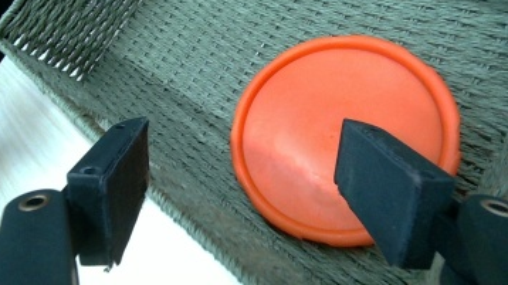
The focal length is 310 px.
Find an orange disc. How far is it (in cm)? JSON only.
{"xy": [354, 77], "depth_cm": 22.4}
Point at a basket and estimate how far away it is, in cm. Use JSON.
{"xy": [151, 47], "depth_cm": 35.5}
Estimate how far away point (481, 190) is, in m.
0.180
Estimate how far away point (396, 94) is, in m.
0.207
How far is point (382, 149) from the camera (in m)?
0.081
